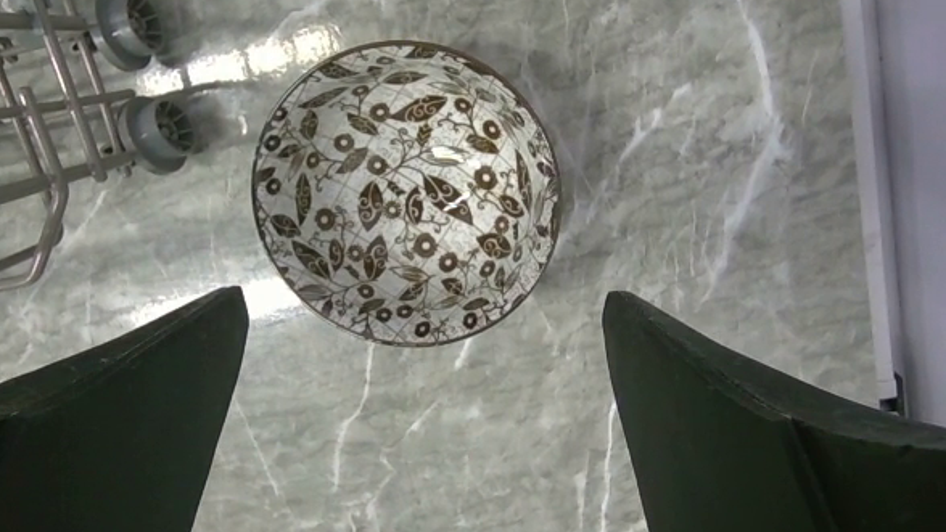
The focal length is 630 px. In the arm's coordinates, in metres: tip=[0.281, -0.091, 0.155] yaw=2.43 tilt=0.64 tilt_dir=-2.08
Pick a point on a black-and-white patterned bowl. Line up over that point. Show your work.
Black-and-white patterned bowl: pixel (407, 182)
Spot straight below the gripper: (478, 193)
Offset right in the picture ≈ -0.032 m
Offset up in the picture ≈ 0.004 m
Picture right, in the arm's axes = (cos(yaw), sin(yaw)) = (cos(2.43), sin(2.43)) = (-0.757, 0.653)
Picture up, in the arm's axes = (-sin(yaw), cos(yaw)) = (-0.653, -0.757)
Move = offset right × picture right + offset up × picture up = -0.032 × (-0.757, 0.653) + 0.004 × (-0.653, -0.757) = (0.022, -0.024) m
Goal = tip + move = (0.281, -0.091) + (0.022, -0.024) = (0.303, -0.115) m
Length of the move = √(0.022² + (-0.024)²) = 0.033 m
Lined up to begin with (within 0.02 m)? 0.033 ≥ 0.02, so no
